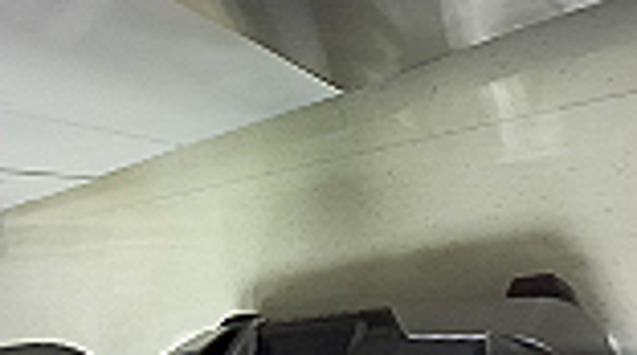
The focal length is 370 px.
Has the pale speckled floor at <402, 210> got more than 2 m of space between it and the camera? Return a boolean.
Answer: false
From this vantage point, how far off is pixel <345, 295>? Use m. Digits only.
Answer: 0.749
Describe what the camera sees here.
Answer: The camera looks at a pale, shiny surface that runs diagonally across the view. A white flat panel and a grey, reflective surface meet it at the top, and dark parts, probably of the gripper, show along the bottom edge with a soft shadow above them.
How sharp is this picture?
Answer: Blurry and low in detail.
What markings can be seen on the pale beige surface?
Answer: It has small dark specks and a thin line running across it.
